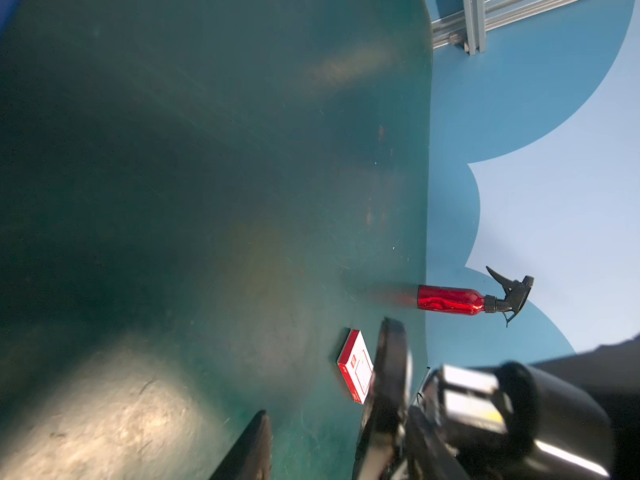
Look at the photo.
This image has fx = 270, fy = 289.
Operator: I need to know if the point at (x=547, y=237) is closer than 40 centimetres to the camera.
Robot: No.
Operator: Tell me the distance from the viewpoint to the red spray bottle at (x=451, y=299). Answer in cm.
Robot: 47.5 centimetres.
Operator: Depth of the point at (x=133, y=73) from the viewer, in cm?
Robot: 11.2 centimetres.
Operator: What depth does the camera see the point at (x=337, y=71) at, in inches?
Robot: 9.4 inches.
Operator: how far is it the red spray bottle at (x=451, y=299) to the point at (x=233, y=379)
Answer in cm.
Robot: 43.9 centimetres.
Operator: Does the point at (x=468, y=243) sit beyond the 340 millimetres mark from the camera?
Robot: Yes.
